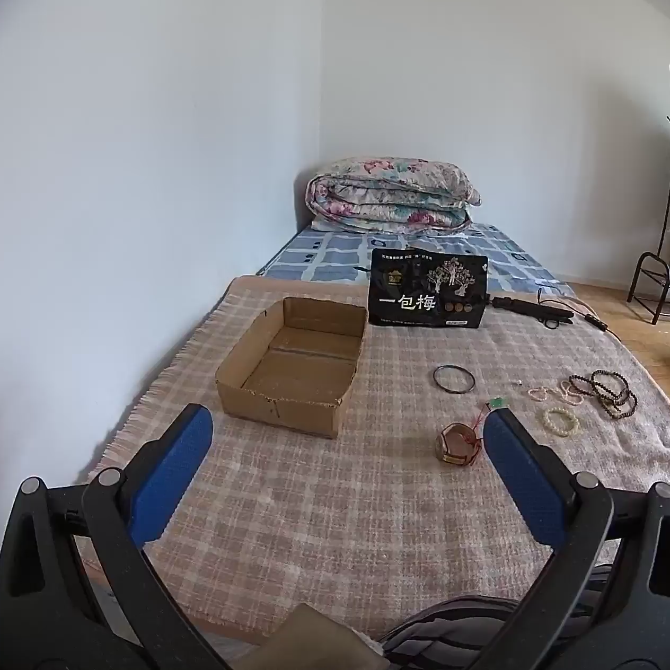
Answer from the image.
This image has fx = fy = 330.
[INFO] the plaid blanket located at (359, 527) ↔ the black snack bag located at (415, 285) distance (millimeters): 450
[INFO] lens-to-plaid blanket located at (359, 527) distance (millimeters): 283
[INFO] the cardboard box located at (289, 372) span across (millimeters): 189
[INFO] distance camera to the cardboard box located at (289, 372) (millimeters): 501
